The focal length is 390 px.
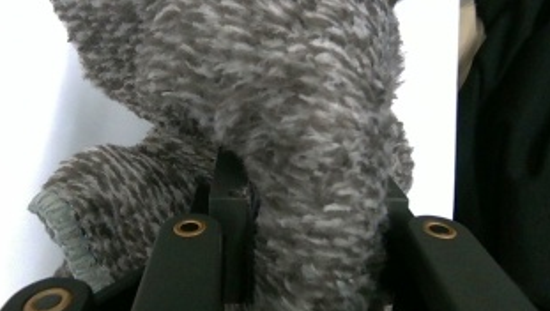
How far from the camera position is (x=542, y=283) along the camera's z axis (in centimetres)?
25.0

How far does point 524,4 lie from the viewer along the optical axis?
314 mm

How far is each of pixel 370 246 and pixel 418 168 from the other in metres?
0.142

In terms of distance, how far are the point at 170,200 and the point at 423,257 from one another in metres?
0.071

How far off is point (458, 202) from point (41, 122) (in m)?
0.273

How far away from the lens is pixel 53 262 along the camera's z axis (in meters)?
0.163

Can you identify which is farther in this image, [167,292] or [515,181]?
[515,181]

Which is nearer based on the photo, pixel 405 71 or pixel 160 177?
pixel 160 177

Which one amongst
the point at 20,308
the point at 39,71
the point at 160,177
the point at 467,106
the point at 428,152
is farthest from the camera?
the point at 467,106

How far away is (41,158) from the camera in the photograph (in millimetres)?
167

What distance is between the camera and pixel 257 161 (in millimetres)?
75

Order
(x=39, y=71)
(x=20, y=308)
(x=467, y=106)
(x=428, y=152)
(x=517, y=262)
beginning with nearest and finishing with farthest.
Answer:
(x=20, y=308), (x=39, y=71), (x=428, y=152), (x=517, y=262), (x=467, y=106)

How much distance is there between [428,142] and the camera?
20.5cm

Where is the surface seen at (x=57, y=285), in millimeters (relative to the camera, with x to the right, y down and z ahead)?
(-34, 21, 60)

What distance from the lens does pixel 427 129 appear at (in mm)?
206

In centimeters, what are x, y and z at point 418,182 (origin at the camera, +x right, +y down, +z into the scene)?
(7.3, 1.4, 20.2)

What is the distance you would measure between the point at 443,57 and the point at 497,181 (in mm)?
107

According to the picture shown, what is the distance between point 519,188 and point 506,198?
1.0 cm

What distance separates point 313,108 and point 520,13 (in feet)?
1.066

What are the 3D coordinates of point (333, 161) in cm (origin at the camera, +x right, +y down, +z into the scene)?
(1.0, 0.1, 6.8)

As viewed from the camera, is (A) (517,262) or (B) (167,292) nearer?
(B) (167,292)

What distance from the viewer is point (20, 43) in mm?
169

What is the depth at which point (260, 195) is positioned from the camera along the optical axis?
7.6 cm
